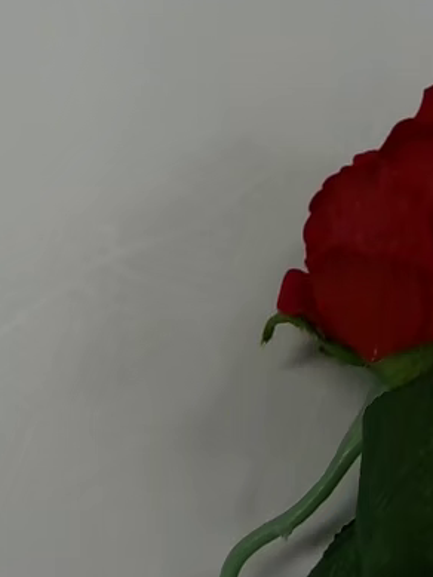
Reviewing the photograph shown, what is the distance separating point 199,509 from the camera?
0.549 feet

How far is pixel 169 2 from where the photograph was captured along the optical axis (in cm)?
20.4

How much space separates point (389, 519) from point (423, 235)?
5.6 centimetres

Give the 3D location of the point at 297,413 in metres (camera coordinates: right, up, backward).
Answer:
(0.024, -0.037, -0.171)

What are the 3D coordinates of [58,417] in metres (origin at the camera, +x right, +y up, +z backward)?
(-0.049, -0.040, -0.177)

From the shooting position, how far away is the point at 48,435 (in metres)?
0.18

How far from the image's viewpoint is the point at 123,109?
0.20 meters

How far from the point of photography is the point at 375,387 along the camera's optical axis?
0.555 feet

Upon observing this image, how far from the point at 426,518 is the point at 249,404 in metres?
0.07

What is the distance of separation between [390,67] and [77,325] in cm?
12.9

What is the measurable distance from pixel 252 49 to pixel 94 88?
5.5 centimetres

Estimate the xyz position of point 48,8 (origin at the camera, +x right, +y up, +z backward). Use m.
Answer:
(-0.059, 0.099, -0.208)

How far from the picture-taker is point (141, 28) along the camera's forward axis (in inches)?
7.98

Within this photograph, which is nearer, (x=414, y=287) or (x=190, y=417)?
(x=414, y=287)

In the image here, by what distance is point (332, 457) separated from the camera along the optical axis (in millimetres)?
167

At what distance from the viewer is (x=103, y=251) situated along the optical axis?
0.19 meters

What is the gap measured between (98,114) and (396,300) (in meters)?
0.12

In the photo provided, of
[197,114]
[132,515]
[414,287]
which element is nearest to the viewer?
[414,287]

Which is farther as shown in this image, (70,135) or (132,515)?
(70,135)

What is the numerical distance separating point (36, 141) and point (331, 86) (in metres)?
0.10

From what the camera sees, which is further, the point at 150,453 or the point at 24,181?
the point at 24,181

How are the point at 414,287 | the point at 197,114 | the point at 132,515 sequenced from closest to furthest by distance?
1. the point at 414,287
2. the point at 132,515
3. the point at 197,114

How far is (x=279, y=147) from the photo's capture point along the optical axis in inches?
7.43
